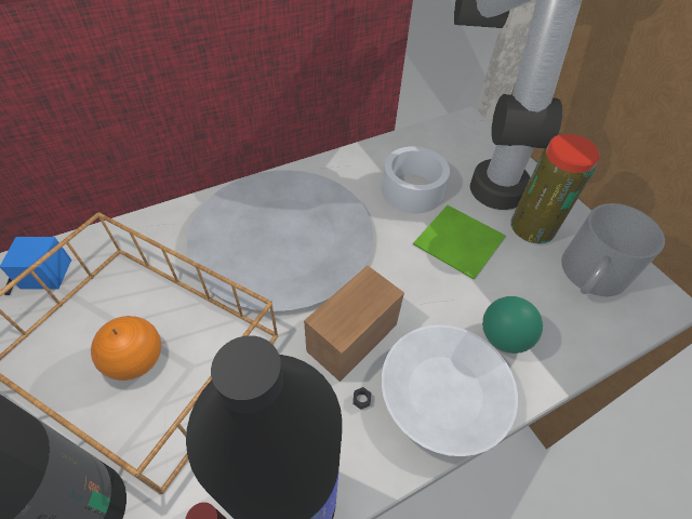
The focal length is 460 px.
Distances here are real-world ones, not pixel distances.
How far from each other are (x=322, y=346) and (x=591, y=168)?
385 mm

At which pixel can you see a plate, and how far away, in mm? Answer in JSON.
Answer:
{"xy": [281, 239], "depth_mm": 641}

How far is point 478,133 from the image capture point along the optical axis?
810 mm

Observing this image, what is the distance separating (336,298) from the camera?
502mm

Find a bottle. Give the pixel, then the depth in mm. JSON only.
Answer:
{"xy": [266, 435], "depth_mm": 213}

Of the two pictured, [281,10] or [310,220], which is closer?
[310,220]

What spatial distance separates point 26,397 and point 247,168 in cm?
70.3

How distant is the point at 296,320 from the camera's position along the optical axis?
1.860 feet

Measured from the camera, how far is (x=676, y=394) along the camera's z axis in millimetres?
1360

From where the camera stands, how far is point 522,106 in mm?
586

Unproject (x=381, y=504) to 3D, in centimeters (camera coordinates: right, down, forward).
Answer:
(3.4, 23.9, 44.5)

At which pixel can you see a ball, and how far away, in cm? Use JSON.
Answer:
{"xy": [513, 324], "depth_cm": 50.4}

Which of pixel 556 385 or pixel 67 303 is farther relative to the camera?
pixel 67 303

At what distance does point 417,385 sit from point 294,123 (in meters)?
0.689

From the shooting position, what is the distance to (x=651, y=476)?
1.217 meters

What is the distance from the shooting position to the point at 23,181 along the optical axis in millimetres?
813

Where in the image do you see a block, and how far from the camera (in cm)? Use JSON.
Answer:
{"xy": [353, 321], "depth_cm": 48.5}

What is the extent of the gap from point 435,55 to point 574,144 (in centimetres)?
219.7

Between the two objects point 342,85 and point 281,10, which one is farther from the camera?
point 342,85

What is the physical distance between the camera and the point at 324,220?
0.666 meters

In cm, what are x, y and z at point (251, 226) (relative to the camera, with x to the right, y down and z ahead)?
(-13.6, -4.7, 65.4)
